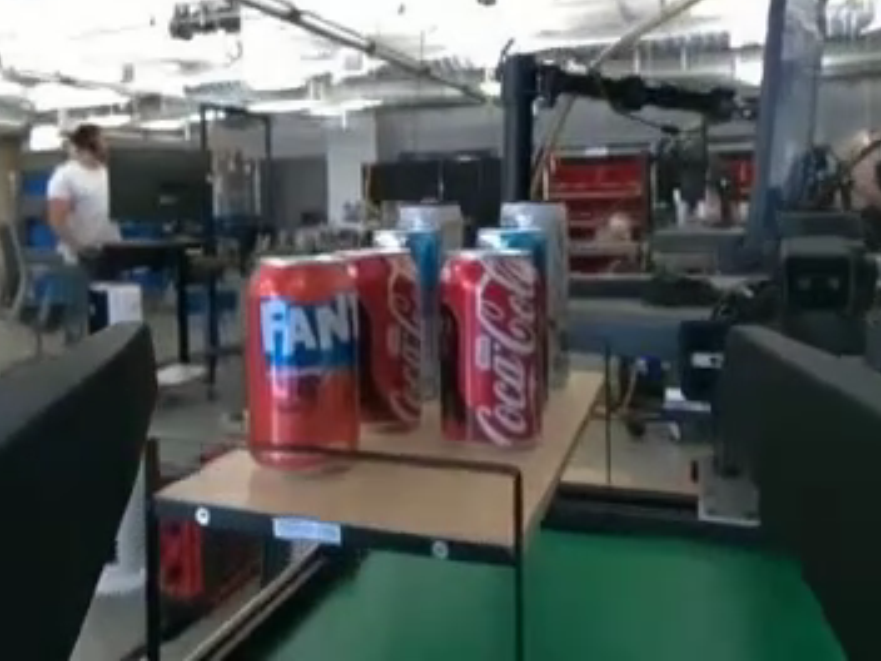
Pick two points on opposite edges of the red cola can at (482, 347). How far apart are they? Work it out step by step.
Actual span ≈ 6.5 cm
Opposite edges: (439, 346), (541, 349)
Span in the image = √((541 - 439)² + (349 - 346)²) = 102 px
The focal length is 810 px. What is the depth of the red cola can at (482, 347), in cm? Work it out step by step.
Depth = focal length × actual span / span in the image = 810 × 6.5 / 102 = 51.6 cm
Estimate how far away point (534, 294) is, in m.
0.514
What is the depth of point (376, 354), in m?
0.548
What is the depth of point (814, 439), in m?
0.087
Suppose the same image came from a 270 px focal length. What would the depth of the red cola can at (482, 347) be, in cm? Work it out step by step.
Depth = focal length × actual span / span in the image = 270 × 6.5 / 102 = 17.2 cm
